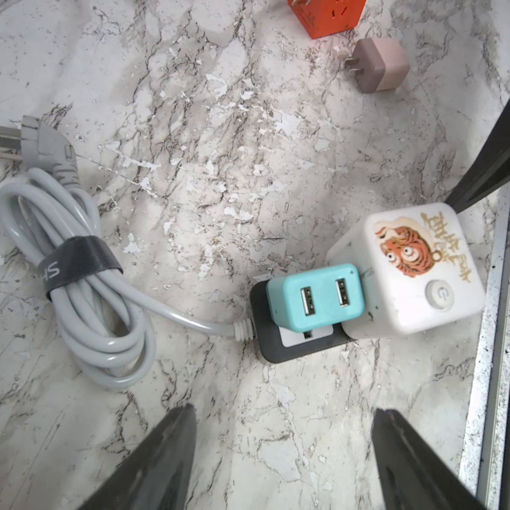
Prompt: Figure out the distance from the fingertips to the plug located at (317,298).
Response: 5 cm

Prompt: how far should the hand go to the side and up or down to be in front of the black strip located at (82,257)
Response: left: 11 cm, up: 2 cm

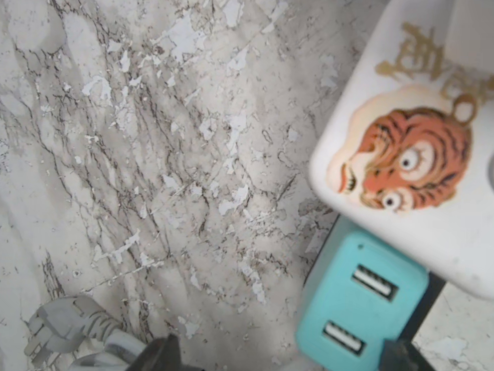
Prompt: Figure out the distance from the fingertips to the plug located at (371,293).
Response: 3 cm

